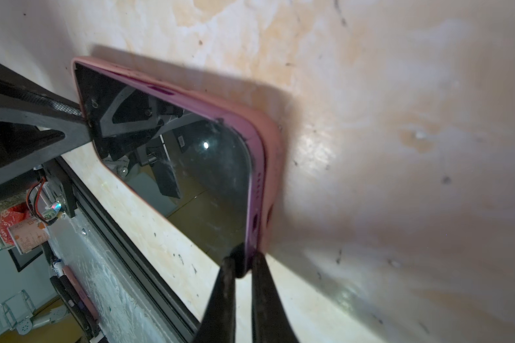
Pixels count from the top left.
The distance from the fingertips to the pink phone case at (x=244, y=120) is 6.0 centimeters.
